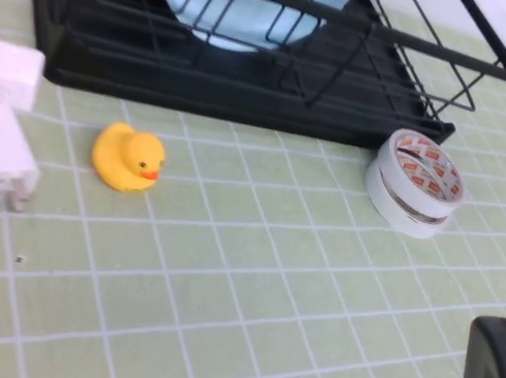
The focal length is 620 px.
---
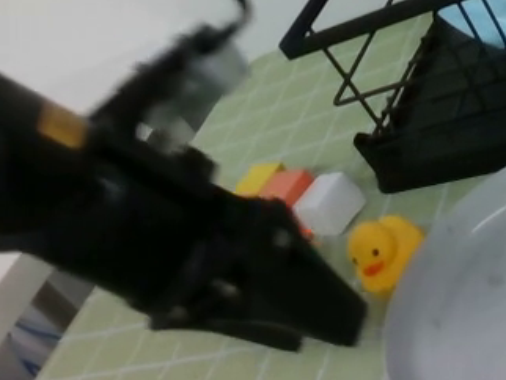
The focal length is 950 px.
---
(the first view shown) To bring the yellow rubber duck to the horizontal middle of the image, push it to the right.
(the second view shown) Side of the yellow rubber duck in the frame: right.
